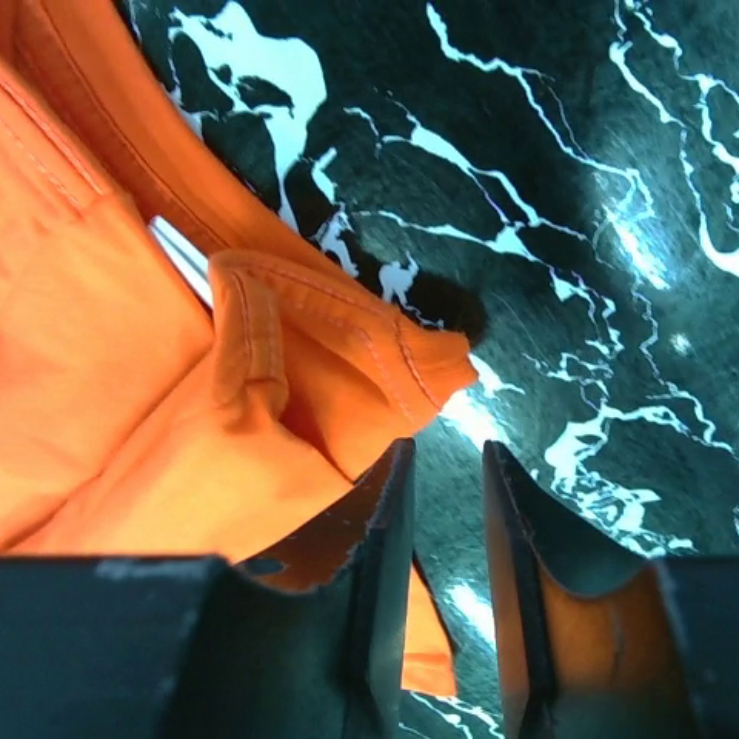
**lateral offset of the orange cloth located at <128, 427> from the gripper fingers? Answer in cm.**
left by 10.4

**Along the gripper's pointing direction, would the orange cloth located at <128, 427> lie beyond a 1 cm advance?**
yes

